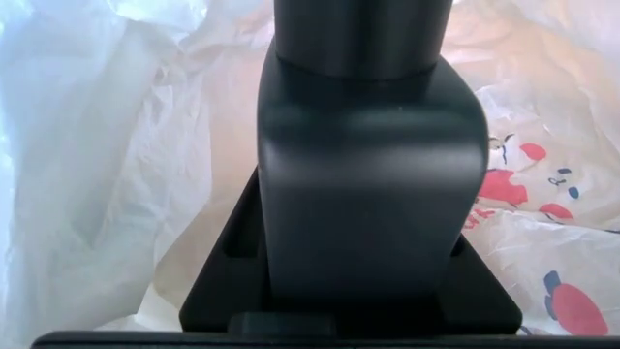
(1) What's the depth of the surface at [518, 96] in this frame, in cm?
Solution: 23.1
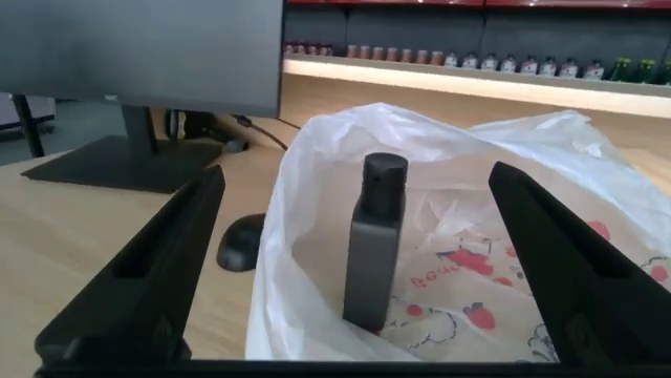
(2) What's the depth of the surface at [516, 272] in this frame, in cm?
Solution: 36.3
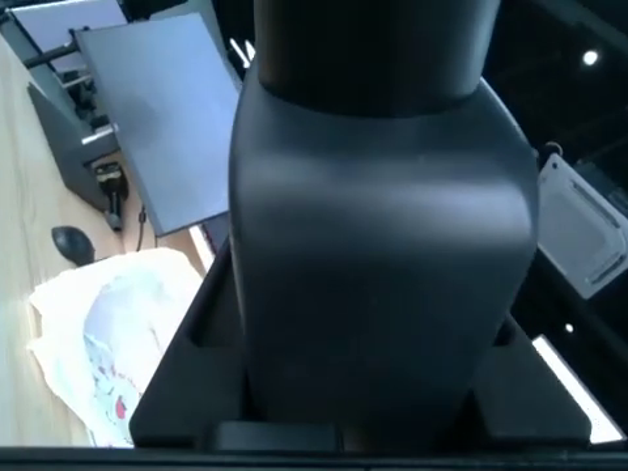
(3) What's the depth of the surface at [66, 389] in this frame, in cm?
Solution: 41.6
